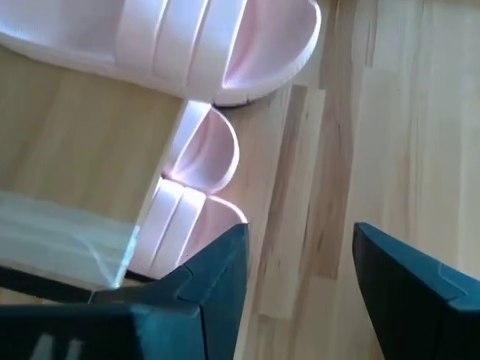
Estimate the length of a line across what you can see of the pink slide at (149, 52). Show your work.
Physical size ≈ 22.2 cm
Endpoints: (19, 52), (312, 52)
Size in the image = 312 − 19 = 293 px
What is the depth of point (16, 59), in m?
0.25
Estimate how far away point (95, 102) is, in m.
0.24
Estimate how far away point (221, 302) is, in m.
0.07
